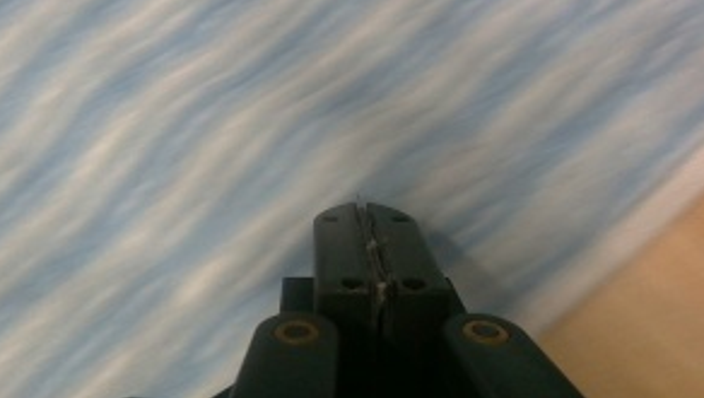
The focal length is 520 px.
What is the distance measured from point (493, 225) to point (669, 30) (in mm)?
63

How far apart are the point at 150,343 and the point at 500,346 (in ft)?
0.281

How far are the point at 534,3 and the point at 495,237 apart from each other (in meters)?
0.058

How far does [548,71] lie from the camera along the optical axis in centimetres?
13.2

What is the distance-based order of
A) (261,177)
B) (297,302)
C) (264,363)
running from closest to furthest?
(264,363), (297,302), (261,177)

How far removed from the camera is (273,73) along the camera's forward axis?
12.9cm

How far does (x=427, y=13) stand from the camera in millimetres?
132

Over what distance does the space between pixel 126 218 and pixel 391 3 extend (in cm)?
8.3

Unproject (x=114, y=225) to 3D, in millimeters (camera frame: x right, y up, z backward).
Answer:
(-58, -6, -123)

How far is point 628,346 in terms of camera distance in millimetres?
125

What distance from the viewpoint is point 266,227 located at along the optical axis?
0.125m

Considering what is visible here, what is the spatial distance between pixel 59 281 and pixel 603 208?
0.432 feet

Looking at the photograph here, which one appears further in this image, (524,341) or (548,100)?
(548,100)

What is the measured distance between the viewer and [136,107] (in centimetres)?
12.6

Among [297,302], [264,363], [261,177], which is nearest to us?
[264,363]

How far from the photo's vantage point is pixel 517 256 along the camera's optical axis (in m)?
0.127

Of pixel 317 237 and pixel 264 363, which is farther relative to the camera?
pixel 317 237

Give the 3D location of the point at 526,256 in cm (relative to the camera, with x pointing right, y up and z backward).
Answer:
(4.1, -1.4, -12.7)

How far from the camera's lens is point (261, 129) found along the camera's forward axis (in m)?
0.127

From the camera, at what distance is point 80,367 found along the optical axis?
0.119 meters

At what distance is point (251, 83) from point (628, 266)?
9.9 cm

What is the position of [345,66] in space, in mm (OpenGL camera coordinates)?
(-2, 32, -130)
